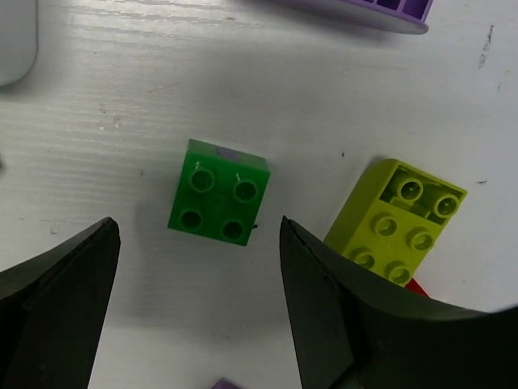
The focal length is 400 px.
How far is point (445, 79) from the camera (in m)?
0.152
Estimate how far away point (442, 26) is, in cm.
14.5
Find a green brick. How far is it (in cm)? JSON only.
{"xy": [222, 181], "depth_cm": 14.4}
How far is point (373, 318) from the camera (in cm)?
6.4
